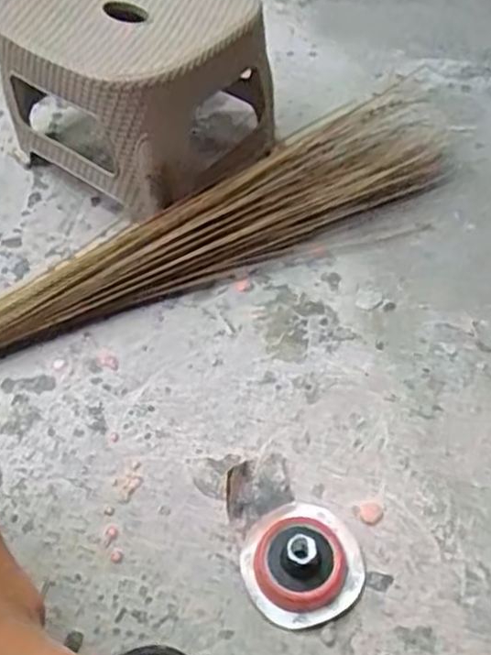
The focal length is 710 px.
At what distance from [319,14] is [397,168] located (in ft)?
1.247

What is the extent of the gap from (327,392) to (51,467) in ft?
0.825

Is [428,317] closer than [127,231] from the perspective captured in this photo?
Yes

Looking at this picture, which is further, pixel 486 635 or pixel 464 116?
pixel 464 116

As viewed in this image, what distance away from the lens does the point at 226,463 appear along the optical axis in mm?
607

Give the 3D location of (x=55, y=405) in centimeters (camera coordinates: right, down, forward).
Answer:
(-17.2, 7.0, 64.7)

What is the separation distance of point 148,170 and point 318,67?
37.8 centimetres

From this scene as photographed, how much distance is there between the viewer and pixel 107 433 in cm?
62.9

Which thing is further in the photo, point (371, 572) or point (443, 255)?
point (443, 255)

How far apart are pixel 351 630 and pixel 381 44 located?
0.793 m

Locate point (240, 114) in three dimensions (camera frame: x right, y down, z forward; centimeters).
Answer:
(-0.6, -26.4, 88.7)

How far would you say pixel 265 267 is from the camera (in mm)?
745

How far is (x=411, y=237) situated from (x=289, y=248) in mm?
132

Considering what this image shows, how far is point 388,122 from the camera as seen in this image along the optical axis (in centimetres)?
81.4

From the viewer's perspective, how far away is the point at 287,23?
102.7cm

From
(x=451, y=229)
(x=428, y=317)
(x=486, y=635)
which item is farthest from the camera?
(x=451, y=229)

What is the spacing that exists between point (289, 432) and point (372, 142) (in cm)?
36.9

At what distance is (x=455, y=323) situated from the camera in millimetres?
695

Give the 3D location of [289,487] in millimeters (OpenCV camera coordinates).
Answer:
(37, 133, 592)

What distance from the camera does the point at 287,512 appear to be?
0.576 meters

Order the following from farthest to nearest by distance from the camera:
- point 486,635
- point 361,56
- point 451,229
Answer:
point 361,56
point 451,229
point 486,635

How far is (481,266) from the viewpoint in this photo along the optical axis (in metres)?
0.743

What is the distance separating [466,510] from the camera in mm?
579
